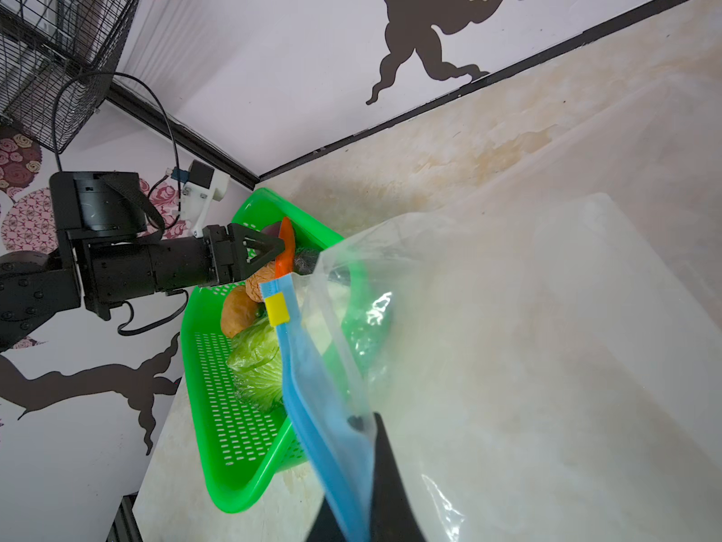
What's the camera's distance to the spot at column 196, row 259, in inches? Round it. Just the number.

14

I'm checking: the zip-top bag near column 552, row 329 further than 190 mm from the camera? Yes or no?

yes

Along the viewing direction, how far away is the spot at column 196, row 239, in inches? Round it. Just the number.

14

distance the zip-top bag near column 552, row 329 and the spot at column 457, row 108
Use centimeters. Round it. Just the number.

29

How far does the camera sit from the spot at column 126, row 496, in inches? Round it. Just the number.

26

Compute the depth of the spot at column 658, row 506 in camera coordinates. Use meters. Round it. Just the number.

0.18

